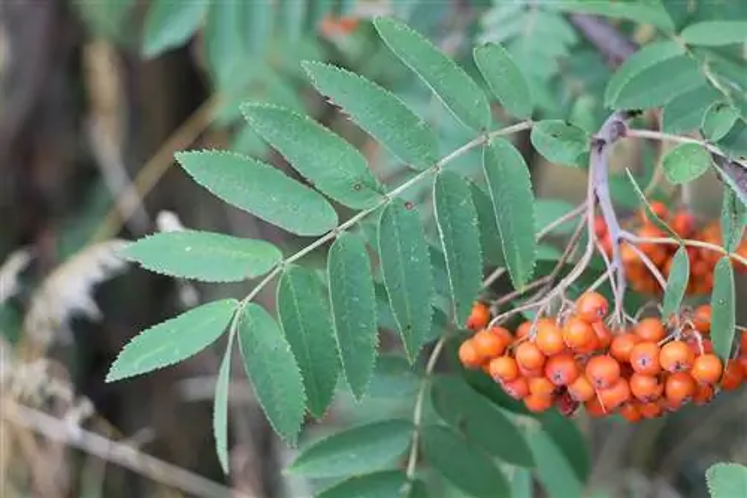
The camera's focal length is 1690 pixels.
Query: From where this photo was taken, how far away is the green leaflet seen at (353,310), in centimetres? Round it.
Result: 45 cm.
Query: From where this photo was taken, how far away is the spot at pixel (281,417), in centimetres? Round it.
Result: 45 cm.
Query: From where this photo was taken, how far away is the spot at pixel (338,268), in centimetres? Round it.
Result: 46 cm.
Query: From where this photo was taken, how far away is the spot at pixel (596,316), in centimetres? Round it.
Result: 46 cm.
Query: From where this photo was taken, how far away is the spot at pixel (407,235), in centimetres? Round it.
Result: 46 cm.
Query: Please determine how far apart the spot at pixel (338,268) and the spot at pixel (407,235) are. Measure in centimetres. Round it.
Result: 2 cm.
